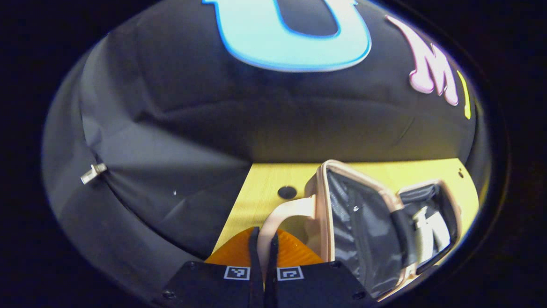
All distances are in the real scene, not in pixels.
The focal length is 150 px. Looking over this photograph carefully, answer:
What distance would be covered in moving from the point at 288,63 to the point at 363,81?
0.160 metres

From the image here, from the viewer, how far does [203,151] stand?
439 millimetres

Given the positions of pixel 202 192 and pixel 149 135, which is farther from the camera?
pixel 202 192

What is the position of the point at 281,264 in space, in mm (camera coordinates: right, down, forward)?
(6, 76, 69)

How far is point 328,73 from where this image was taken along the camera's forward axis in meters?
0.242

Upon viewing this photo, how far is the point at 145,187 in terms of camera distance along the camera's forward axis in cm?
35.0

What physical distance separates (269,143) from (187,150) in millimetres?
255

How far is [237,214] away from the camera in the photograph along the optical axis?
1.225 ft

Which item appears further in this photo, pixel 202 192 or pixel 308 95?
pixel 202 192

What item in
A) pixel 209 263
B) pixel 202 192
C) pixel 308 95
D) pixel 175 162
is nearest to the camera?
pixel 209 263

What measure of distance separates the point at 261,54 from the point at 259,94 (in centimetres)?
10.1

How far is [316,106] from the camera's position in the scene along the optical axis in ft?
1.008

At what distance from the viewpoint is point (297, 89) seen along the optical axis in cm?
28.0

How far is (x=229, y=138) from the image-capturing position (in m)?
0.412

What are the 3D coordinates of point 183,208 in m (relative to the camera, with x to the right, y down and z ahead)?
(-0.336, 0.227, 0.460)

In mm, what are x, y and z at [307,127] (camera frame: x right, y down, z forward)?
(83, -73, 362)

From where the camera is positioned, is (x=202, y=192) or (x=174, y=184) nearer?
(x=174, y=184)

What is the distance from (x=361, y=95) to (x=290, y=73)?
0.163 meters

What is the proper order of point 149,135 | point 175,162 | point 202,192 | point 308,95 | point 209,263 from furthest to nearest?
point 202,192, point 175,162, point 149,135, point 308,95, point 209,263

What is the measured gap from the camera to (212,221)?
1.578 ft

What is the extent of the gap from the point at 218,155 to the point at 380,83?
0.508 metres

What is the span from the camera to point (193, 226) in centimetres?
45.3

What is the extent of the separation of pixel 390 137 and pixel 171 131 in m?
0.652
